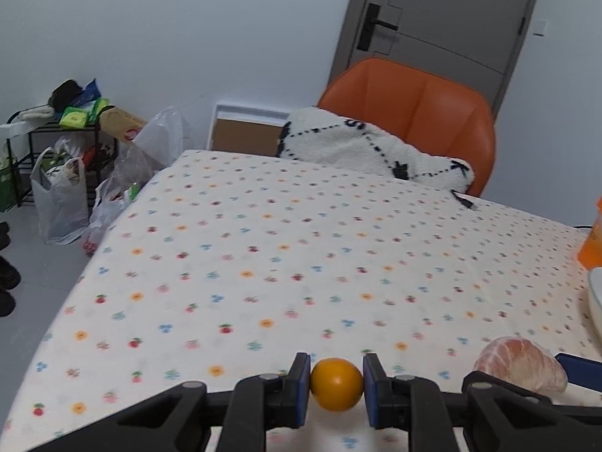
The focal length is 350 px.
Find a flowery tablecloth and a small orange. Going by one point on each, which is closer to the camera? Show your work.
Flowery tablecloth: pixel (295, 256), depth ≈ 27.3 cm
Small orange: pixel (336, 384), depth ≈ 13.3 cm
Compare the depths: 13.3 < 27.3
Closer to the camera: small orange
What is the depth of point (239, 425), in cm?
7.5
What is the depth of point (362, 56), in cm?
131.8
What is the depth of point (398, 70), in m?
0.814
